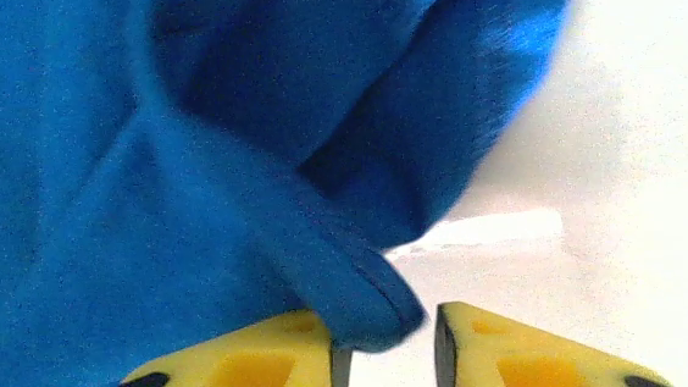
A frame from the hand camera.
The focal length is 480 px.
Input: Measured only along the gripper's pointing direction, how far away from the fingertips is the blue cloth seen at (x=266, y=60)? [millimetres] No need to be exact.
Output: 34 millimetres
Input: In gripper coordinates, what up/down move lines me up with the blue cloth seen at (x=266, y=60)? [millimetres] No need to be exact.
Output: 43 millimetres up
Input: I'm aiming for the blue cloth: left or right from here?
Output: Left
